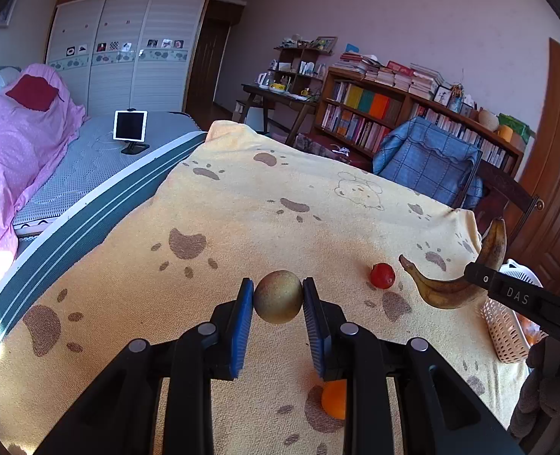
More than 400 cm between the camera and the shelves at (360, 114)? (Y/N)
N

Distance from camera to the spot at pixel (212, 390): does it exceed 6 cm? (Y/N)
Y

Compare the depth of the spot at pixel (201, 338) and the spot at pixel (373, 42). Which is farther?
The spot at pixel (373, 42)

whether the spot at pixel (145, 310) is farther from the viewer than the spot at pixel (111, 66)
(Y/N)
N

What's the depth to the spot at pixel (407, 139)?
111 cm

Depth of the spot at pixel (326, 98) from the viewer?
179 cm

